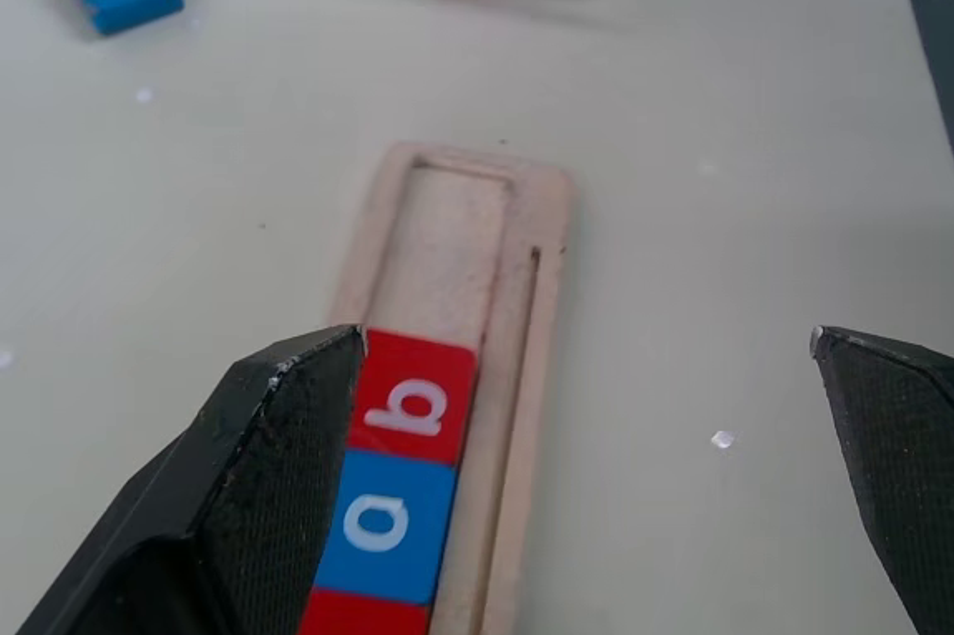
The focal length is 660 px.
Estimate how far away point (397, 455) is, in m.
0.152
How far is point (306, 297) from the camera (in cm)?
17.7
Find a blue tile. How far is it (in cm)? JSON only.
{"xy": [385, 546], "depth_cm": 14.2}
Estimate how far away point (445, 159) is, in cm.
20.0
